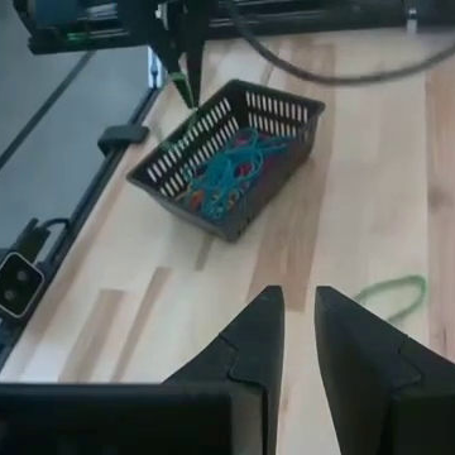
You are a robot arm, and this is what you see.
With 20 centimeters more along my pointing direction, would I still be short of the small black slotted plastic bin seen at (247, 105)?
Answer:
yep
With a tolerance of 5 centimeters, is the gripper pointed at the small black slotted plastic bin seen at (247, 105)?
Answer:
yep
